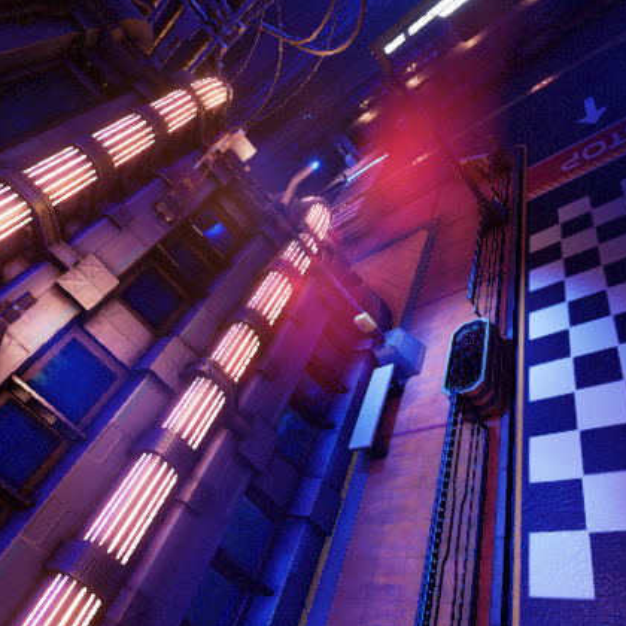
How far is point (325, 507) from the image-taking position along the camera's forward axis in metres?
11.2

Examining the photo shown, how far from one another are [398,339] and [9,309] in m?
9.77

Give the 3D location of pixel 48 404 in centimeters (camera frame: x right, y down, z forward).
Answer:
(-428, 141, 809)

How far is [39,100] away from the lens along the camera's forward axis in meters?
10.0

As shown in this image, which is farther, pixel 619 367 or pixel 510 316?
pixel 510 316

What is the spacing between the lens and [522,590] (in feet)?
25.5

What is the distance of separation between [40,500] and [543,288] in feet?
38.0

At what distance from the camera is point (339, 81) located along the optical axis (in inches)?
1476

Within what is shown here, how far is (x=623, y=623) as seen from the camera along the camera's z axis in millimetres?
6648

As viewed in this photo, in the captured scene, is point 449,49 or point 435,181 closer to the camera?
point 435,181

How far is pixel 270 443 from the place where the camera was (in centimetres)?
1065

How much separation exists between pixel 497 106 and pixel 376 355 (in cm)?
2079

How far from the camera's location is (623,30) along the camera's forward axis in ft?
71.1

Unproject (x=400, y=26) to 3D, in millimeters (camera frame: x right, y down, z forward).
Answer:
(2548, -8396, 12853)

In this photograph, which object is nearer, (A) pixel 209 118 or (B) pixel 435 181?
(A) pixel 209 118

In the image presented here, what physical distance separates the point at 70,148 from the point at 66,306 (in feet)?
9.56

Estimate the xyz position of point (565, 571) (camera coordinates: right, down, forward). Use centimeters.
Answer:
(373, 372, 753)

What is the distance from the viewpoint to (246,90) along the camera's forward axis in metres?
44.4

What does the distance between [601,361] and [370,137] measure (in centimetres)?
3526

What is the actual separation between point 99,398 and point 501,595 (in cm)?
740

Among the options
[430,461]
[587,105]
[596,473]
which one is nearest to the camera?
[596,473]

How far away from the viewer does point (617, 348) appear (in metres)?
9.50

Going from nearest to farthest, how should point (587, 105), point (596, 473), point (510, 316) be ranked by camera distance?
point (596, 473) < point (510, 316) < point (587, 105)
